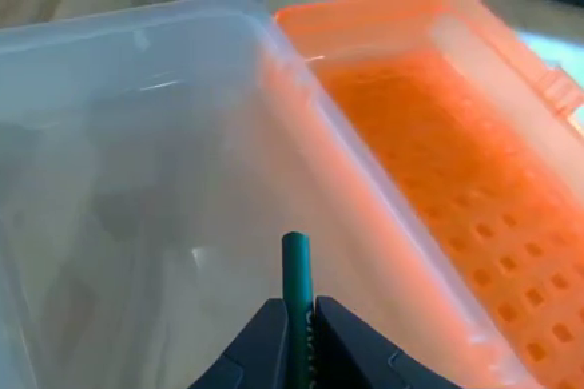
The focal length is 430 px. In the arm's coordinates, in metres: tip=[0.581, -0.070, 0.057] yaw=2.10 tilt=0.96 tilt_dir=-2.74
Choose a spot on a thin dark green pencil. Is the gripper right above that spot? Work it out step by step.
Thin dark green pencil: pixel (296, 289)
Going straight down, the gripper lands at: (298, 315)
Error right in the picture ≈ -0.004 m
Error up in the picture ≈ 0.001 m
Picture right, in the arm's axes = (cos(yaw), sin(yaw)) = (cos(2.10), sin(2.10)) = (-0.505, 0.863)
Picture up, in the arm's axes = (-sin(yaw), cos(yaw)) = (-0.863, -0.505)
Move = error right * picture right + error up * picture up = -0.004 * (-0.505, 0.863) + 0.001 * (-0.863, -0.505) = (0.001, -0.004) m
Target = tip + move = (0.581, -0.070) + (0.001, -0.004) = (0.582, -0.074) m
Distance to move = sqrt(0.001^2 + (-0.004)^2) = 0.004 m
Lined up (within 0.02 m)? 0.004 < 0.02, so yes
